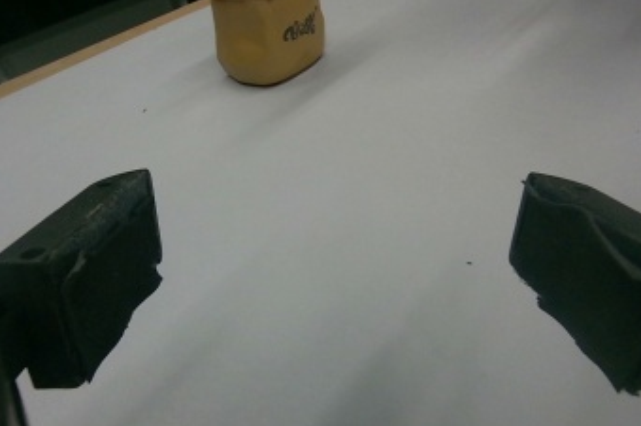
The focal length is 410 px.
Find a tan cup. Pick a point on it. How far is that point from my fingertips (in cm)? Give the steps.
Where the fingertips would meet: at (343, 214), depth ~ 11.2 cm
Tan cup: at (270, 29), depth ~ 27.1 cm
Ahead = object depth - fingertip depth = 27.1 - 11.2 = 15.9 cm
Right of the fingertips ~ -3.4 cm
Down from the fingertips ~ -12.1 cm
Total distance = sqrt(ahead**2 + right**2 + down**2) = sqrt(15.9**2 + (-3.4)**2 + (-12.1)**2) = 20.3 cm
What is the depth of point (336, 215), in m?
0.195
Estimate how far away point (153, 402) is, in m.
0.141
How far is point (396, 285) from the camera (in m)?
0.163
